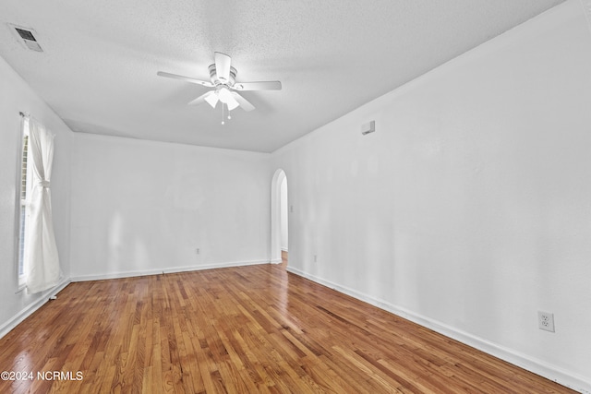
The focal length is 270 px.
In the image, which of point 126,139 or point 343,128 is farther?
point 126,139

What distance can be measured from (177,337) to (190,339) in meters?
0.14

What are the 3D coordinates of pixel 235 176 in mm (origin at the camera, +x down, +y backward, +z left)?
(-454, -6031, 1351)

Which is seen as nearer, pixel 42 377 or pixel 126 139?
pixel 42 377

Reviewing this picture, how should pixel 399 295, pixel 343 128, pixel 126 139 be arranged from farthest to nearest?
1. pixel 126 139
2. pixel 343 128
3. pixel 399 295

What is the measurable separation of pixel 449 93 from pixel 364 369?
2.52m

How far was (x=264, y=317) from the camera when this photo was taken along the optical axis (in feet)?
9.72

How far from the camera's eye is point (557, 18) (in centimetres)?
188

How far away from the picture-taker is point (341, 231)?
157 inches

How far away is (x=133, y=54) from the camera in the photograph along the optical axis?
2.38m

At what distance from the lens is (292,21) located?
199 cm

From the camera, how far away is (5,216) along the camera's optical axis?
262 cm

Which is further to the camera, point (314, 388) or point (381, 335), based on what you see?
point (381, 335)

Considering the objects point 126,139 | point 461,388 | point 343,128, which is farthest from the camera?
point 126,139

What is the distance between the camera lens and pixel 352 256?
12.3 ft

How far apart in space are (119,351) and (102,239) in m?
3.29

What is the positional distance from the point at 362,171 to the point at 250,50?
6.68 feet

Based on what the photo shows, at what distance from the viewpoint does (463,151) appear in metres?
2.44

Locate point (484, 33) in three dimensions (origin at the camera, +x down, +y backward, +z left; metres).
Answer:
(-1.31, -2.16, -1.51)

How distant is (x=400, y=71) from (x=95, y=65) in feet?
9.73

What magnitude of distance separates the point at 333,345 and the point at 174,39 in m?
2.86

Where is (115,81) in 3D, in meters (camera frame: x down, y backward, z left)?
(-1.23, -2.87, 1.91)

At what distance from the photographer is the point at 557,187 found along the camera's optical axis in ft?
6.13
